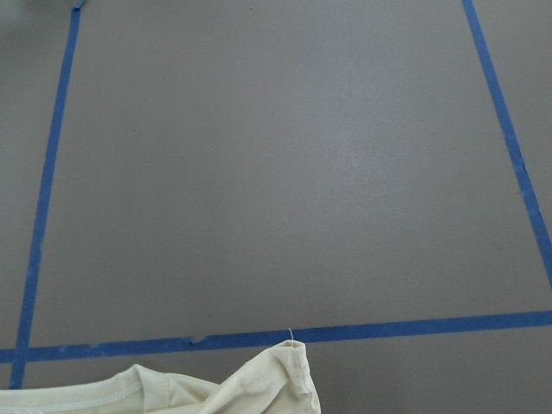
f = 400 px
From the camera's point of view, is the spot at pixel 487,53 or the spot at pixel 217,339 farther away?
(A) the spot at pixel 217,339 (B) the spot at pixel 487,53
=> B
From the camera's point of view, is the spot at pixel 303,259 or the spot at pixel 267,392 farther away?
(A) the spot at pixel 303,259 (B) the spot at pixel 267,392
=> A
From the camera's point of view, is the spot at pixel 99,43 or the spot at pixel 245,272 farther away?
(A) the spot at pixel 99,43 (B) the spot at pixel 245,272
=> A
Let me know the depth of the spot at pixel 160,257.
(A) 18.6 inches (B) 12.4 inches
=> B
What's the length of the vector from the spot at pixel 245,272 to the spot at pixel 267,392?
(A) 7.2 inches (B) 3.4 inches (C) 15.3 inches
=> B
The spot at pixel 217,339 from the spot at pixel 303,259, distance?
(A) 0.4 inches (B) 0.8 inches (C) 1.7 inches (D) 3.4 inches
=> D
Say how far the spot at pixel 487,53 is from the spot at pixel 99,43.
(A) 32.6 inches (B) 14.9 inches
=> B
